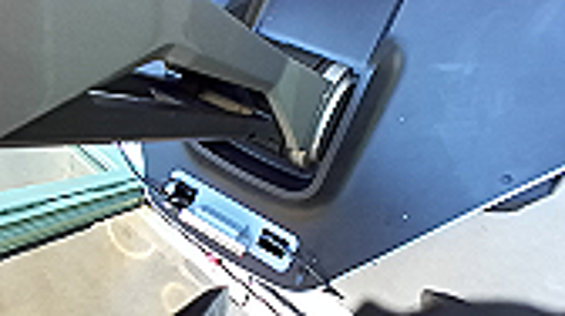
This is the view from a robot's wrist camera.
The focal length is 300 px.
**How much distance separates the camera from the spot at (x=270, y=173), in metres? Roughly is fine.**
Approximately 0.42 m

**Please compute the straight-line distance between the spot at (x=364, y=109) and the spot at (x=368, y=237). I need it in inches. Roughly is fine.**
Approximately 6 in

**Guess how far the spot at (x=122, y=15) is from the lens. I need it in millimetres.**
Approximately 106 mm

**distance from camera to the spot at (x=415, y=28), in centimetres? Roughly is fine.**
Approximately 36 cm

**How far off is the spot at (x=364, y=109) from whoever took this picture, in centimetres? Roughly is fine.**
Approximately 37 cm

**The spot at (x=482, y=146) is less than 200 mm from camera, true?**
No

